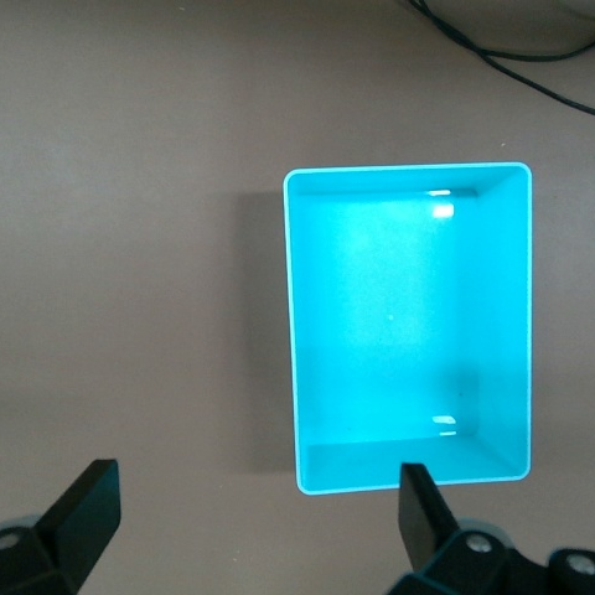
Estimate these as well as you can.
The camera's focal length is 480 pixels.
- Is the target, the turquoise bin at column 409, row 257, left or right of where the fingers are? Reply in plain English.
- In the photo, the turquoise bin at column 409, row 257 is found to the right of the gripper.
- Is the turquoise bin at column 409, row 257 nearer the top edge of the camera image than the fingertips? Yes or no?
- Yes.
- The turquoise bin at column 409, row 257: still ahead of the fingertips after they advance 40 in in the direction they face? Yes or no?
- No.
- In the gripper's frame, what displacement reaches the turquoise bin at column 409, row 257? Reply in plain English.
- In the gripper's own frame, the offset from the fingertips to the turquoise bin at column 409, row 257 is 5.8 in right, 2.5 in up and 16.0 in forward.
